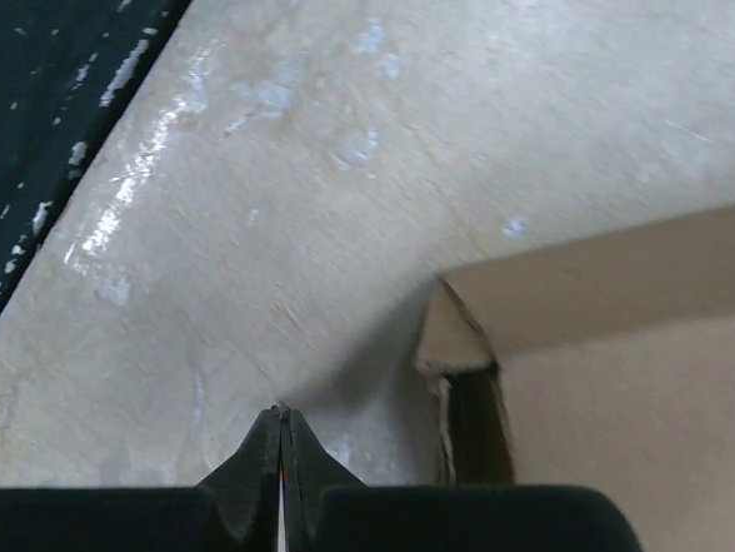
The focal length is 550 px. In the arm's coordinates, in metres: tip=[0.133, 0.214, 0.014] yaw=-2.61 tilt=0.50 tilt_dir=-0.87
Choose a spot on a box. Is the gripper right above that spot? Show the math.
Box: pixel (611, 359)
Going straight down, the gripper lands at: (285, 389)
Offset right in the image ~ 0.075 m
Offset up in the image ~ 0.023 m
Image right, in the arm's axes = (cos(yaw), sin(yaw)) = (cos(-2.61), sin(-2.61)) = (-0.862, -0.507)
Image up, in the arm's axes = (-sin(yaw), cos(yaw)) = (0.507, -0.862)
Move = offset right * image right + offset up * image up = 0.075 * (-0.862, -0.507) + 0.023 * (0.507, -0.862) = (-0.053, -0.058) m
Goal = tip + move = (0.133, 0.214) + (-0.053, -0.058) = (0.080, 0.156) m
Distance to move = sqrt((-0.053)**2 + (-0.058)**2) = 0.079 m
Lined up (within 0.02 m)? 0.079 >= 0.02, so no
